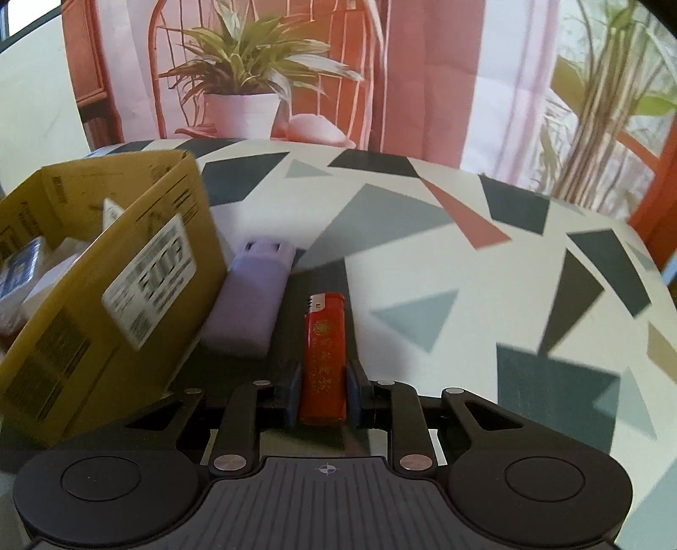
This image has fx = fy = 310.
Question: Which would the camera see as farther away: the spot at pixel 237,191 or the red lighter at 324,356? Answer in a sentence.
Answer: Given the spot at pixel 237,191 and the red lighter at 324,356, the farther one from the lens is the spot at pixel 237,191.

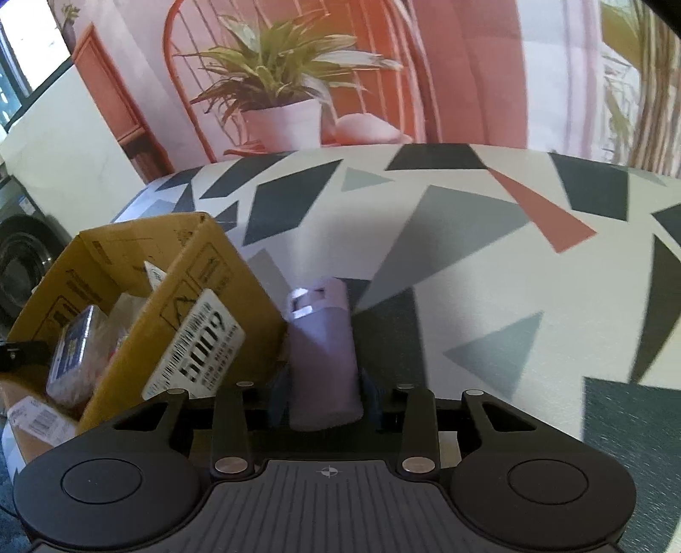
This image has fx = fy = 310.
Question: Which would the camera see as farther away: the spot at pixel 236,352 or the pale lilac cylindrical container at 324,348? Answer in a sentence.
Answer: Given the spot at pixel 236,352 and the pale lilac cylindrical container at 324,348, the farther one from the lens is the spot at pixel 236,352.

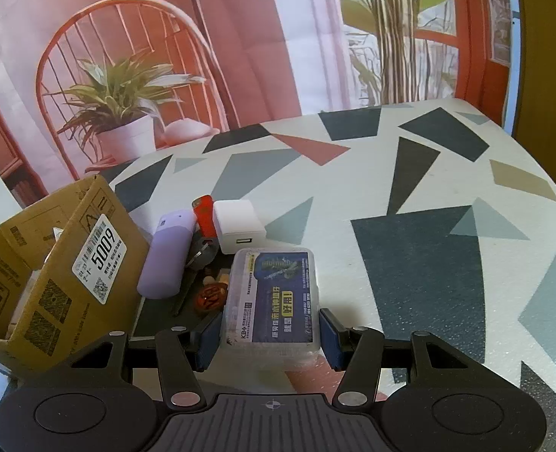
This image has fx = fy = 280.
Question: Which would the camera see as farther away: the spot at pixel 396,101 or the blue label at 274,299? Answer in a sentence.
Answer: Given the spot at pixel 396,101 and the blue label at 274,299, the farther one from the lens is the spot at pixel 396,101.

